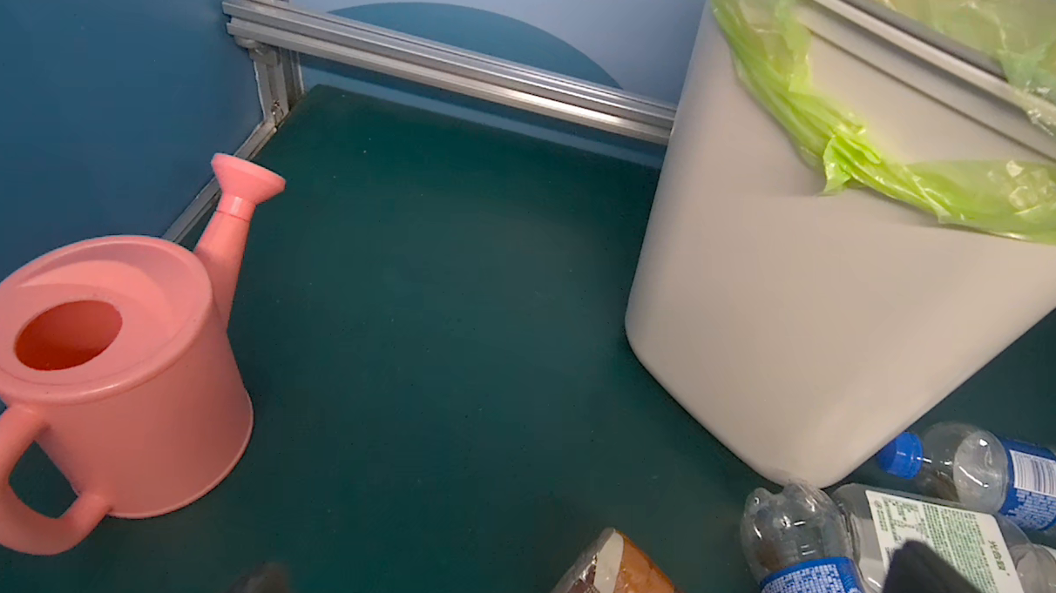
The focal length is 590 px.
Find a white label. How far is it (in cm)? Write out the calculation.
Pixel: (964, 534)
Opposite edges: (872, 518), (1014, 564)
Size in pixels = sqrt((1014 - 872)**2 + (564 - 518)**2) = 149 px
True size ~ 9.7 cm
Distance from the camera = focal length * true size / size in pixels = 590 * 9.7 / 149 = 38.4 cm
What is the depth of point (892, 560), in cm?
9.1
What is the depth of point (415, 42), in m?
0.557
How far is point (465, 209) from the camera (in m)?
0.539
